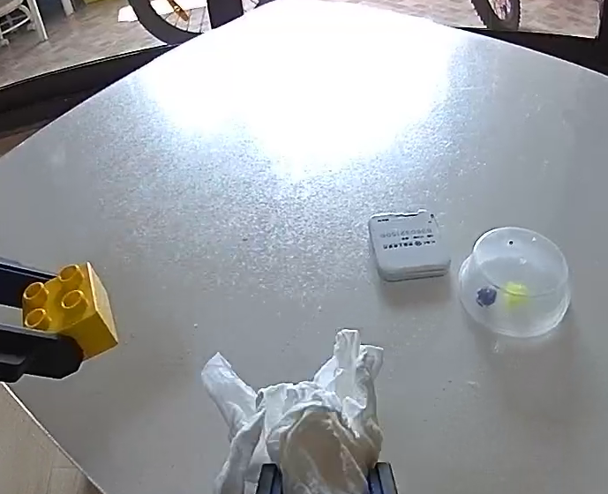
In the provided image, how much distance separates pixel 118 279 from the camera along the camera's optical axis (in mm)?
310

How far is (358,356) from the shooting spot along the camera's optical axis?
0.463 feet

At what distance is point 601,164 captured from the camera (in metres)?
0.352

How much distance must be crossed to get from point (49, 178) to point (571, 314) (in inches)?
15.28

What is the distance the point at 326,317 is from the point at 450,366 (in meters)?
0.067

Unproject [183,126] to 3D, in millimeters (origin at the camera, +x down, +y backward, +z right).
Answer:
(-101, -435, -99)

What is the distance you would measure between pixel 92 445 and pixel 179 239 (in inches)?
5.54

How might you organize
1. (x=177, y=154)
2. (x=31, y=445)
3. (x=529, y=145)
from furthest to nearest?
1. (x=31, y=445)
2. (x=177, y=154)
3. (x=529, y=145)

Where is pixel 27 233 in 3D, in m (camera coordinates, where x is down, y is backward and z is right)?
(-0.017, -0.358, -0.199)

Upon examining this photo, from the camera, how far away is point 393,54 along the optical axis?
0.503 meters

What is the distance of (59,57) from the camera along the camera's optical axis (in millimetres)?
1940

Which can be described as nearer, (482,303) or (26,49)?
(482,303)

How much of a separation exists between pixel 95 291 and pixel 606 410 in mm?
225

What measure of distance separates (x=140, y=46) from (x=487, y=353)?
6.176ft

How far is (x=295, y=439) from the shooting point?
0.112 m

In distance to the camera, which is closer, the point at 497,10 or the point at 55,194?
the point at 55,194

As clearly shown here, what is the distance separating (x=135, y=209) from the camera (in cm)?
35.8

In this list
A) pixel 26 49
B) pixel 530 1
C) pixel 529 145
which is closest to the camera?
pixel 529 145

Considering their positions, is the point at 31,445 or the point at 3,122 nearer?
the point at 31,445

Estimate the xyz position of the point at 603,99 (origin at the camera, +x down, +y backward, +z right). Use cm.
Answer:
(-14.4, -42.5, 26.3)

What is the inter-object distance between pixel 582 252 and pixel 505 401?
0.387 feet

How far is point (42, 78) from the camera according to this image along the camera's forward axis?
4.628ft

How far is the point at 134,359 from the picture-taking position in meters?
0.265
